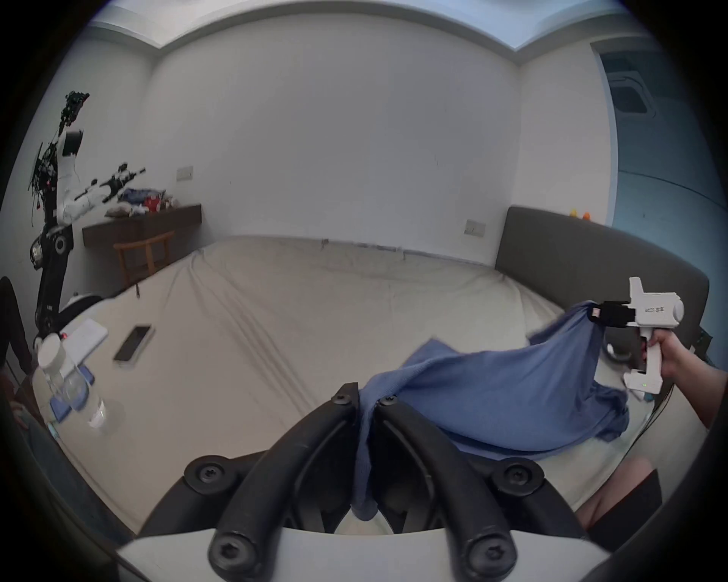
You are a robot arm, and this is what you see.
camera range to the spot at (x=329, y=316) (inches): 22.4
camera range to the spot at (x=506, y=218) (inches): 52.3
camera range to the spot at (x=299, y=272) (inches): 32.6
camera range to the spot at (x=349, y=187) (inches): 49.2
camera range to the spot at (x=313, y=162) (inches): 45.9
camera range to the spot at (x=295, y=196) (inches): 49.2
